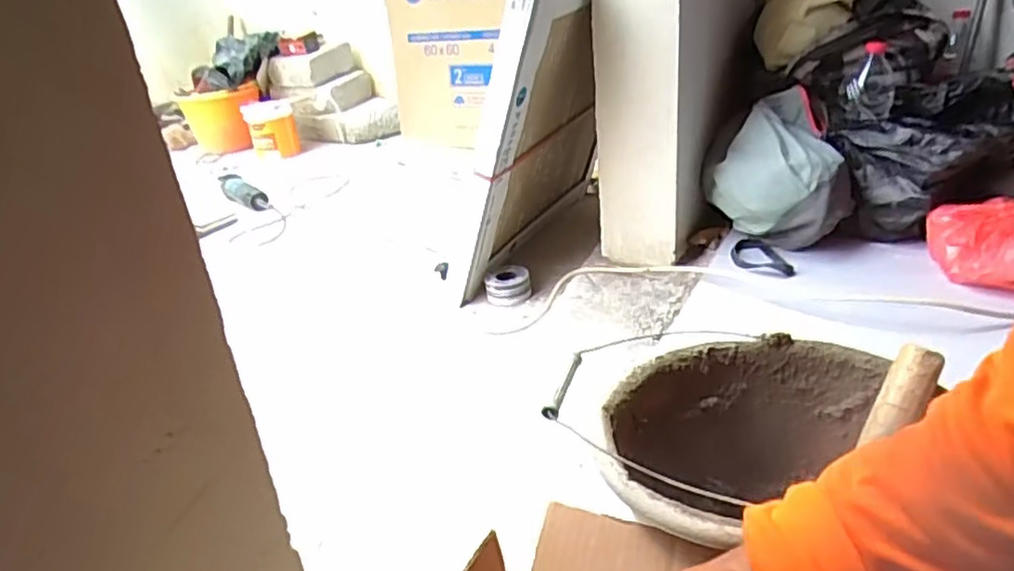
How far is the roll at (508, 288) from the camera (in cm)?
132.2
